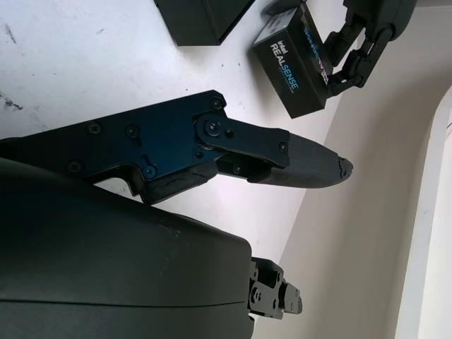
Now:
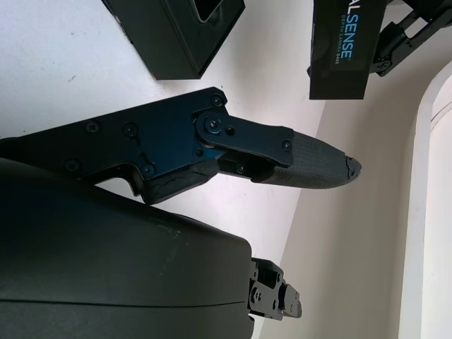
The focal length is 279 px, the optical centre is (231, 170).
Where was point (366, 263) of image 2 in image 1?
[368, 263]
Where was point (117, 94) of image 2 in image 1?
[139, 54]
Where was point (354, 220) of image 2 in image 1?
[360, 220]
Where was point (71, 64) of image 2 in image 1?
[100, 17]
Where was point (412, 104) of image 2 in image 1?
[430, 108]
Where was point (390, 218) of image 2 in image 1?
[396, 221]
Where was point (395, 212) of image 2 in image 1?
[402, 215]
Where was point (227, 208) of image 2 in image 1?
[234, 188]
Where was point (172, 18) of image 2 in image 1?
out of view
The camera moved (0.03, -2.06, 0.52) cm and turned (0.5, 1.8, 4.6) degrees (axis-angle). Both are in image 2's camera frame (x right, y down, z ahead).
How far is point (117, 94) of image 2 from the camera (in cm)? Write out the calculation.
In image 1: (139, 54)
Lens distortion: small
With the camera's turn undone = (139, 54) rotated by (-0.5, -1.8, -4.6) degrees = (120, 64)
Shift in y = 64 - 94 = -30 px
Pixels from centre = 64 - 170 = -106 px
Depth = (focal length * move down - pixels from centre * move ahead) / shift = (279 * (-2.06) - (-106) * 0.52) / (-30) = (-574.74 - (-55.12)) / (-30) = -519.62 / (-30) = 17.3 cm
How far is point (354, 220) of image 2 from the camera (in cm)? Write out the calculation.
In image 1: (360, 220)
Lens distortion: small
With the camera's turn undone = (360, 220) rotated by (-0.5, -1.8, -4.6) degrees = (353, 212)
Shift in y = 212 - 220 = -8 px, too small to triangulate
Depth by eye: about 69.5 cm
